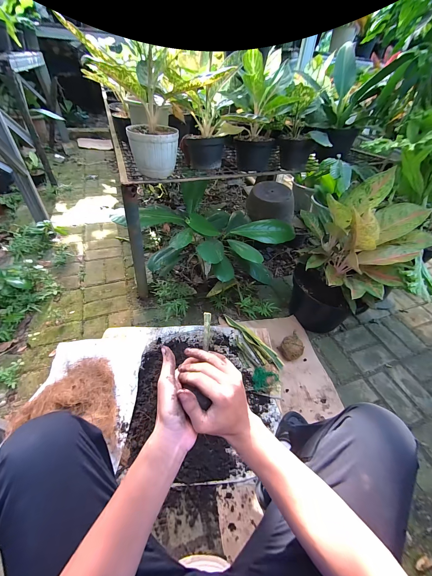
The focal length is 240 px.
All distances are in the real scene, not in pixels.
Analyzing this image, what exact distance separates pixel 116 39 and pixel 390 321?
2.729 metres

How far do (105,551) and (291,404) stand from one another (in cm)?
74.5

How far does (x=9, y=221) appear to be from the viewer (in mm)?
1535

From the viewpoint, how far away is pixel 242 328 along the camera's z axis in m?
1.049

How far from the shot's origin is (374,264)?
0.849 metres

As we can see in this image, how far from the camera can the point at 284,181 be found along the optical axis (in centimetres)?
215.2

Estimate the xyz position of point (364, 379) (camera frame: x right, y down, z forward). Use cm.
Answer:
(59.9, 36.9, 94.8)

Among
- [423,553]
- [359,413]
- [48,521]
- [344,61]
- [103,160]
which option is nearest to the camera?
[48,521]

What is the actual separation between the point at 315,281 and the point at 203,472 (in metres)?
0.800

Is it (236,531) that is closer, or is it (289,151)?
(236,531)

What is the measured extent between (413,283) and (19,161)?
178.6cm

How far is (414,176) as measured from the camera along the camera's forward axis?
838 mm

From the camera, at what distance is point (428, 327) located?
46.11 inches

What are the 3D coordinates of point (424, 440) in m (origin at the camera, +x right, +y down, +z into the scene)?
(0.708, 0.519, 0.801)

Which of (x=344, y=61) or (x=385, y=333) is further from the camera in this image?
(x=385, y=333)

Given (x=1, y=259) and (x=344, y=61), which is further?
(x=1, y=259)

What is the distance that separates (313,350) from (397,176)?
84.4 cm

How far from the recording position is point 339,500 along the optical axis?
0.317 m

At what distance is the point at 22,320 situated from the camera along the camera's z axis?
1023 millimetres

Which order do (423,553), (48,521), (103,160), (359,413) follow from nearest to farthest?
(48,521) → (359,413) → (423,553) → (103,160)

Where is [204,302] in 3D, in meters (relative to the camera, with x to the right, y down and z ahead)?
(-0.056, 0.072, 1.180)

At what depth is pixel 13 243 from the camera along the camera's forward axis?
1.361m

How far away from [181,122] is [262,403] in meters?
1.130
